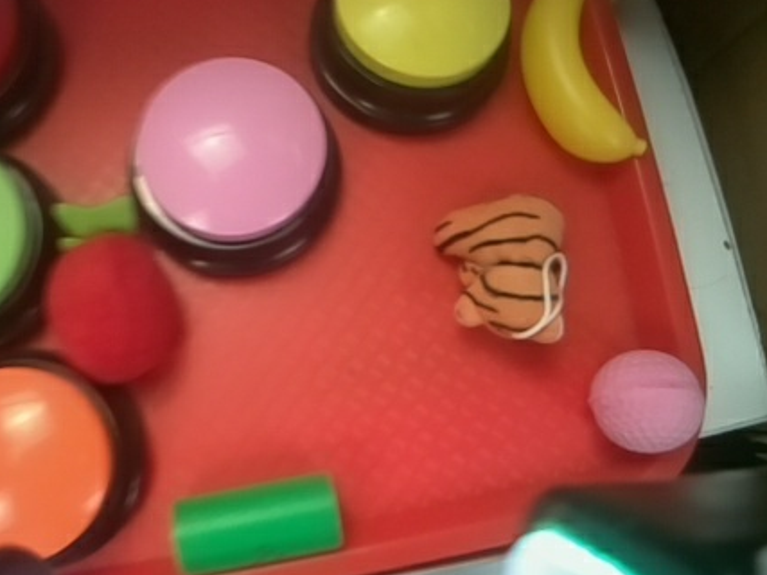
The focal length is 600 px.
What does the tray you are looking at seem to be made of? Plastic
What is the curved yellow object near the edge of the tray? A toy banana
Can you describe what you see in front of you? I see a red tray holding several round colored buttons with black bases, a toy banana, a toy strawberry, a small striped toy, a pink textured ball-like object and a green cylinder.
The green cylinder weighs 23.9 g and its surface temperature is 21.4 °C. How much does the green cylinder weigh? The green cylinder weighs 23.9 g.
